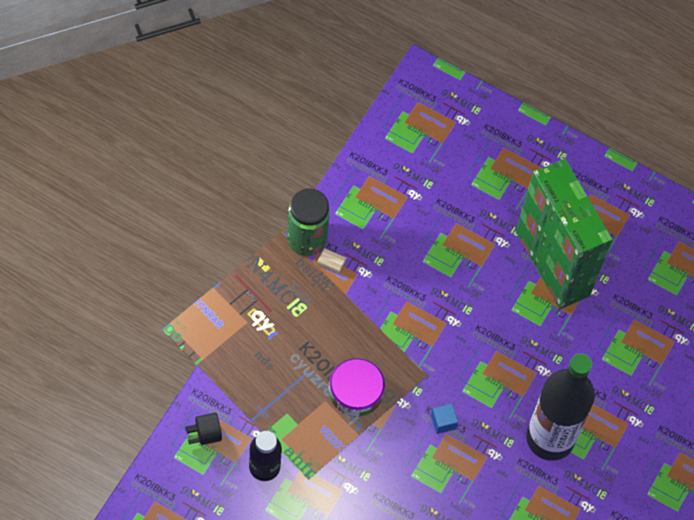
Which one is more distant from the lens: pixel (250, 189) or the box located at (563, 233)? Answer: Pixel (250, 189)
Which one is more distant from the lens: the can located at (356, 386) or pixel (29, 16)? Answer: Pixel (29, 16)
ok so the bottle located at (265, 456) and pixel (665, 64), which one is further away from the camera in this shot Answer: Pixel (665, 64)
